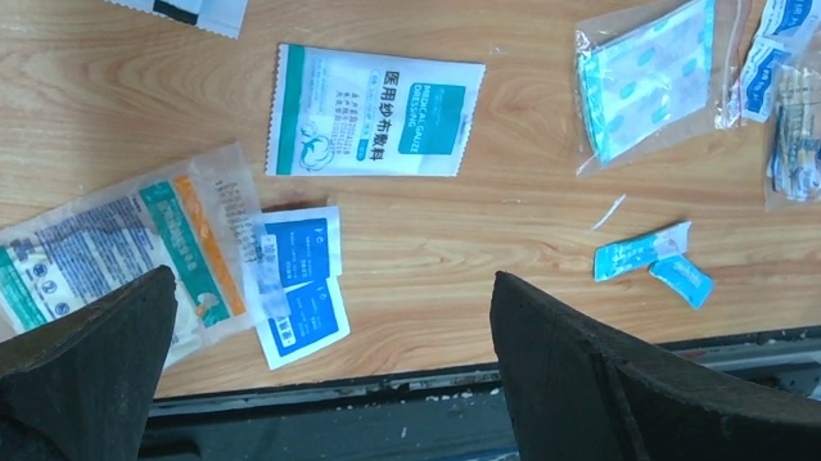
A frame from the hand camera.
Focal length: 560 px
[request] In the camera image, which way does the gripper travel when it goes straight from the white packet near (371, 112) over to the bagged pack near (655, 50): right or left?
[reply] right
[request] Put a dot at the midpoint of the white packet near (371, 112) and the bagged pack: is the white packet near (371, 112) to the dot's right or left?
[reply] left
